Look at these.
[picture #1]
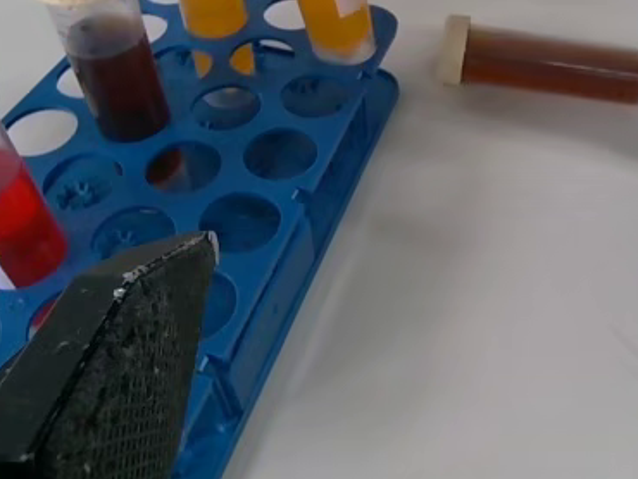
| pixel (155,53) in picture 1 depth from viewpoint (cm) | 30.1 |
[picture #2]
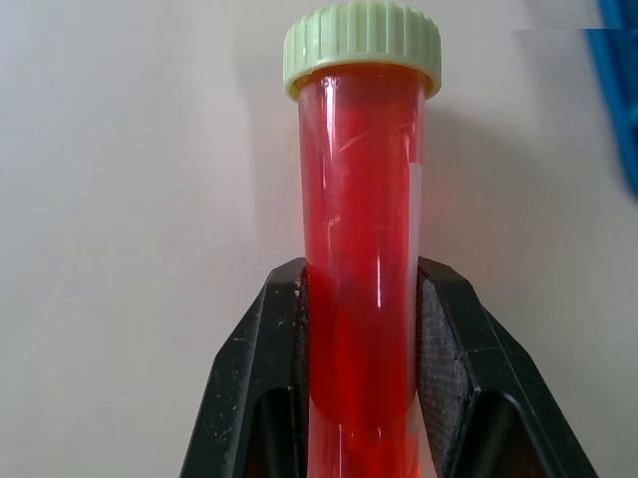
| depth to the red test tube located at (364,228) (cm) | 8.1 |
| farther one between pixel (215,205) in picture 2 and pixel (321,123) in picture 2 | pixel (215,205) in picture 2 |
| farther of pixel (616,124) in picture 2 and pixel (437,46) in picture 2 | pixel (616,124) in picture 2 |
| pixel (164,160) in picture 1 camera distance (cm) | 26.8 |
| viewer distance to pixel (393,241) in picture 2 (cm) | 8.2 |
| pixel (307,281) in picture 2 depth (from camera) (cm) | 9.1 |
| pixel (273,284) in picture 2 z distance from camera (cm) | 8.2 |
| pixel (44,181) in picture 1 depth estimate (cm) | 25.9 |
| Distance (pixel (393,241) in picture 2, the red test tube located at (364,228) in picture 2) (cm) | 0.7 |
